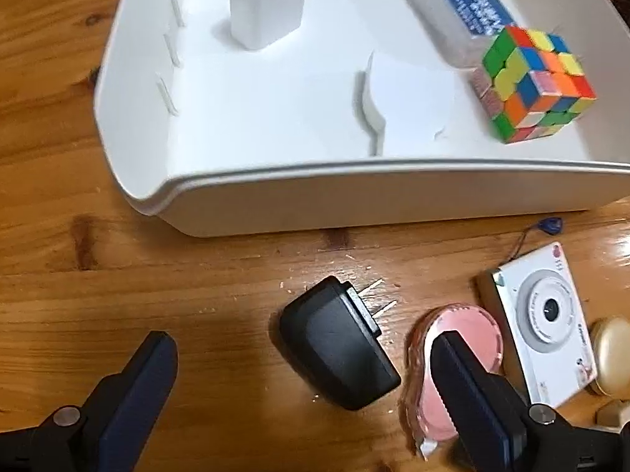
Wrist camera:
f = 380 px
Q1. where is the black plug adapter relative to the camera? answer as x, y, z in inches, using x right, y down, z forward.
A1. (0.5, 1.5, 6.1)

